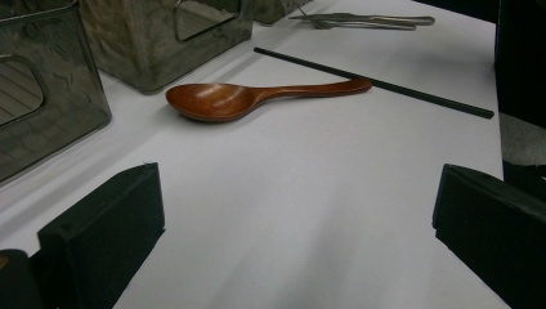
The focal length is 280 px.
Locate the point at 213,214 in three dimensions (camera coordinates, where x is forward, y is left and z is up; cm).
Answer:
(15.9, 3.4, -3.4)

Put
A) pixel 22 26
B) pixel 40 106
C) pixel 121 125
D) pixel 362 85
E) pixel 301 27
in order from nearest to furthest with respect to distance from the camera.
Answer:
pixel 22 26, pixel 40 106, pixel 121 125, pixel 362 85, pixel 301 27

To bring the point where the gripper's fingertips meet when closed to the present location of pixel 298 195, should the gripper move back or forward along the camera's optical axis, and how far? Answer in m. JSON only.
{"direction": "forward", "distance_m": 0.062}

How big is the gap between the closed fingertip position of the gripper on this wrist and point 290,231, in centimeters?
5.7

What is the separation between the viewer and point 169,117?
0.678 feet

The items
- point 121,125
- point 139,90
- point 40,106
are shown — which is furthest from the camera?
point 139,90

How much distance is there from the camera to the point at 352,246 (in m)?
0.157

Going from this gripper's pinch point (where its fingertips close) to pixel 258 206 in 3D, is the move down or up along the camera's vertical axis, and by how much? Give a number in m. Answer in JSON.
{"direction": "down", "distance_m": 0.023}

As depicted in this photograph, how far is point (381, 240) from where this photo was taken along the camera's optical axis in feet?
0.531

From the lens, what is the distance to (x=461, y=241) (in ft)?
0.246

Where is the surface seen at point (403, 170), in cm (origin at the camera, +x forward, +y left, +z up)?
(20.3, -9.5, -1.2)

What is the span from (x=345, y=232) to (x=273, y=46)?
0.722ft

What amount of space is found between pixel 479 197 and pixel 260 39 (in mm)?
289

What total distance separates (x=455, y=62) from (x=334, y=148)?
0.248 metres

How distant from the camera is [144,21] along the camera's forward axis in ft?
0.601

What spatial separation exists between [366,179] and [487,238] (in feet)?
0.409

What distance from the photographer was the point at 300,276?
14.2cm

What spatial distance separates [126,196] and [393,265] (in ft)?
0.463

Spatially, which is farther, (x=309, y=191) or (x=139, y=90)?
(x=139, y=90)

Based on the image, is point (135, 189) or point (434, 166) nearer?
point (135, 189)

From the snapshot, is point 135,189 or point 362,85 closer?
point 135,189

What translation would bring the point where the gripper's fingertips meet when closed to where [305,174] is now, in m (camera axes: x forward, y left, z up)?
(0.074, -0.012, -0.006)

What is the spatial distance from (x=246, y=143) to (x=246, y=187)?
3.8cm

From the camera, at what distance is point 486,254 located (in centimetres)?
6.9

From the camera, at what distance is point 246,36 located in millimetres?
298

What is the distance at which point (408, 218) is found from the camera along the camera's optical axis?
17.4 centimetres

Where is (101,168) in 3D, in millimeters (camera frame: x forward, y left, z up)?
(169, 105, -8)
